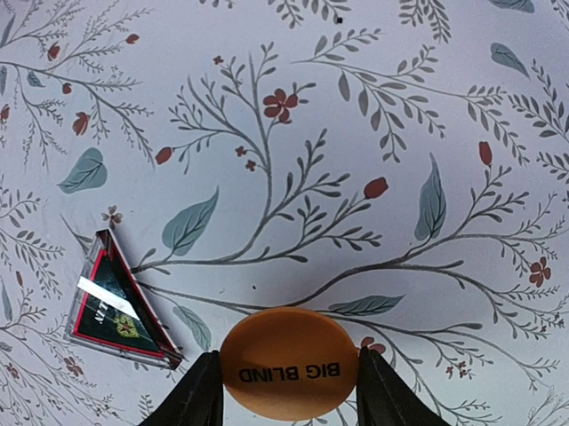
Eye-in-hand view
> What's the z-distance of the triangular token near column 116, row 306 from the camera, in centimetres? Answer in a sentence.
Along the camera's viewing axis, the triangular token near column 116, row 306 is 11.9 cm out.
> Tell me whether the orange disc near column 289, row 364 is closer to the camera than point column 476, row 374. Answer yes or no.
yes
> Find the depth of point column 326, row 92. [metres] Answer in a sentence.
In camera coordinates, point column 326, row 92 has a depth of 0.108 m.
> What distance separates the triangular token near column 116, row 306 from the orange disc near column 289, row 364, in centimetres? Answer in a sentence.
The vector from the triangular token near column 116, row 306 to the orange disc near column 289, row 364 has a length of 8.4 cm.
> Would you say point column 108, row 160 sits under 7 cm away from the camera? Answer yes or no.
no
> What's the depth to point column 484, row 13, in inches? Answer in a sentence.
Looking through the camera, point column 484, row 13 is about 3.8 in away.
